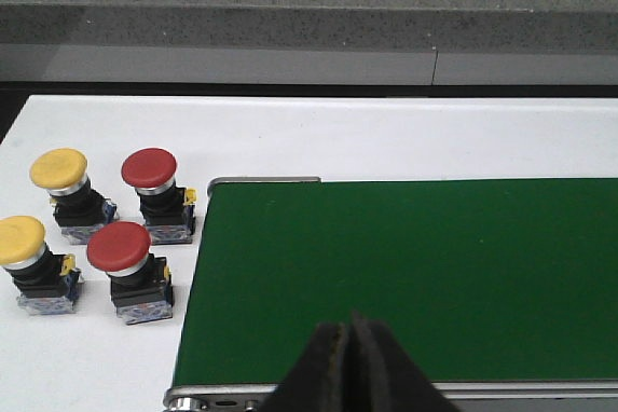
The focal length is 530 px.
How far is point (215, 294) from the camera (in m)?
0.315
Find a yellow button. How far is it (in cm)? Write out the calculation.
Pixel: (60, 167)
Edges: (30, 168), (85, 168)
Span in pixels = 85 - 30 = 55 px
Real span: about 3.7 cm
Distance from the camera = focal length * real span / span in pixels = 530 * 3.7 / 55 = 35.7 cm
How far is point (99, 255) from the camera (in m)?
0.325
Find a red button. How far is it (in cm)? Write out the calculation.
Pixel: (149, 167)
Edges: (122, 168), (175, 168)
Span in pixels = 175 - 122 = 53 px
Real span: about 3.6 cm
Distance from the camera = focal length * real span / span in pixels = 530 * 3.6 / 53 = 36.0 cm
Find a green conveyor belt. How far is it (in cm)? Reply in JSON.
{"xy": [502, 279], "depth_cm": 32.2}
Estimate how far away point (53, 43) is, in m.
0.505
